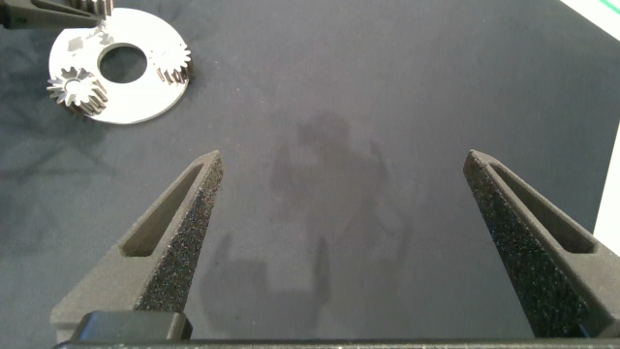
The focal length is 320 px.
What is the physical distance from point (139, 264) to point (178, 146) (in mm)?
288

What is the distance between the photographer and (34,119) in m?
0.315

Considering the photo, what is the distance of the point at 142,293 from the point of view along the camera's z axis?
68 millimetres

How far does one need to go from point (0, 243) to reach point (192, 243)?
31.6 centimetres

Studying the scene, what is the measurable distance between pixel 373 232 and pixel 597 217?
0.326 metres

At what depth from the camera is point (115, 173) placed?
1.046 feet

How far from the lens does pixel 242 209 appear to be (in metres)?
0.336

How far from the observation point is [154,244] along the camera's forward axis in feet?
0.280

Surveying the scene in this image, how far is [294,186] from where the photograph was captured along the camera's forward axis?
0.353 meters

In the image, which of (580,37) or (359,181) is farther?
(580,37)

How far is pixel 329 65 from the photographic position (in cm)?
39.9

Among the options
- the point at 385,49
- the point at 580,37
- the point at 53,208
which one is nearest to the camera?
the point at 53,208

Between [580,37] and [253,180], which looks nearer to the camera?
[253,180]

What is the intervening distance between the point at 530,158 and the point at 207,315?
0.448 m

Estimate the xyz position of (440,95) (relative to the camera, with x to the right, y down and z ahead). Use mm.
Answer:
(169, -107, 422)

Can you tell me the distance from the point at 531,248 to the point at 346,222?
27.3 centimetres

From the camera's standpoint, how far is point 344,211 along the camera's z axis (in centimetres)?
35.8

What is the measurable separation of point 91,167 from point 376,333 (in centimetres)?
34.1

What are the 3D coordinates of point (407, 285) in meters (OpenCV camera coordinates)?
(0.104, 0.124, 0.352)

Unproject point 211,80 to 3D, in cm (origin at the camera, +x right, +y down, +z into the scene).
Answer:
(-11.9, -10.9, 36.2)

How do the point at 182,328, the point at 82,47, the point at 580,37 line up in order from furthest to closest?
the point at 580,37, the point at 82,47, the point at 182,328

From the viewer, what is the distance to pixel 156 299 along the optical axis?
0.239 feet

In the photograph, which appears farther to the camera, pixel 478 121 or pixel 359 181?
pixel 478 121
